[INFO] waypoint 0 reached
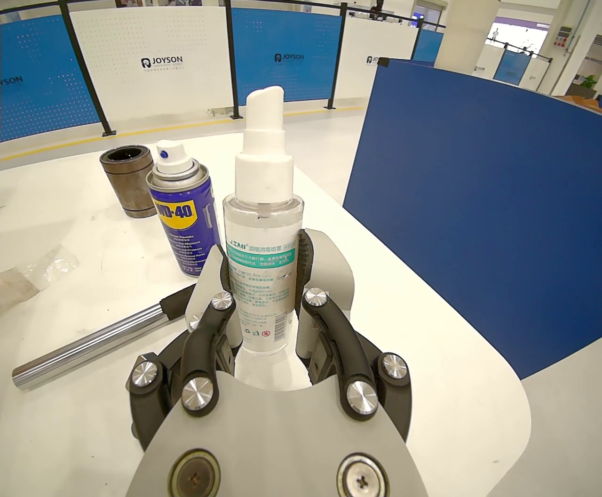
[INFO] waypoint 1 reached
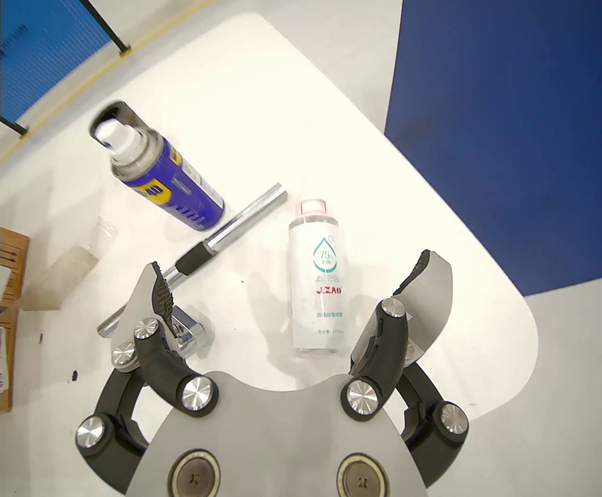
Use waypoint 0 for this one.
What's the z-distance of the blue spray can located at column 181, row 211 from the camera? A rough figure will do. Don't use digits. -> Sixteen centimetres
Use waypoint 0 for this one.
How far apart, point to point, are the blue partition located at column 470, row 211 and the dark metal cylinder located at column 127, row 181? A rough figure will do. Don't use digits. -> Fifty-seven centimetres
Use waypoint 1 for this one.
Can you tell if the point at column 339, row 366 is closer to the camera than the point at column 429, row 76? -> Yes
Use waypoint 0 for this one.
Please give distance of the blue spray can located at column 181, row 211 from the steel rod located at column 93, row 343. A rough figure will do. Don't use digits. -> Eleven centimetres
